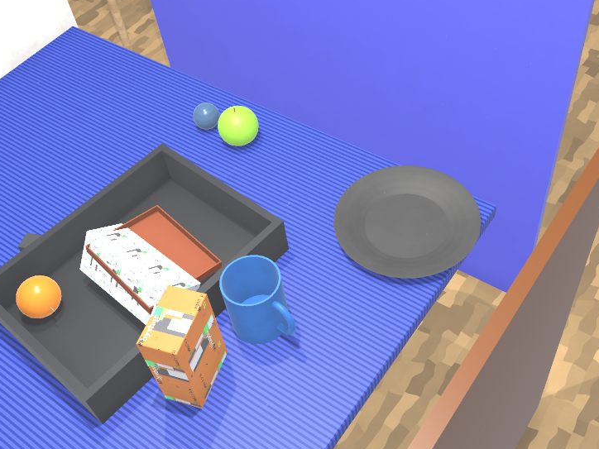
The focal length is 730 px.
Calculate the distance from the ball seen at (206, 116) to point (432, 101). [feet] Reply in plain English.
My estimate is 1.6 feet.
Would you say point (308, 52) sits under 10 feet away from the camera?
Yes
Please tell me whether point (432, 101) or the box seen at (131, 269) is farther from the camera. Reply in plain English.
It would be point (432, 101).
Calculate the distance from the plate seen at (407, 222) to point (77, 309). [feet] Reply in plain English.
~1.9 feet
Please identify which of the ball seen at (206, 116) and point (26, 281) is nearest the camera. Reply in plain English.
Point (26, 281) is nearer.
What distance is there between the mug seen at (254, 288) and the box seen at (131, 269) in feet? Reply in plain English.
Somewhere around 0.6 feet.
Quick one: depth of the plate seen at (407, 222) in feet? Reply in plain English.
Around 4.0 feet.
